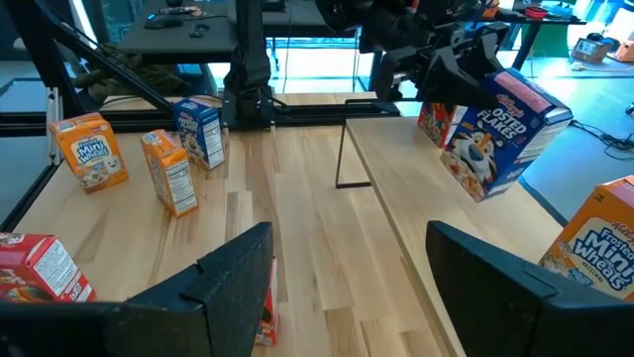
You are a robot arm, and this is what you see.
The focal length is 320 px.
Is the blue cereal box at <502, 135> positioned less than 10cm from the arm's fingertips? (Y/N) N
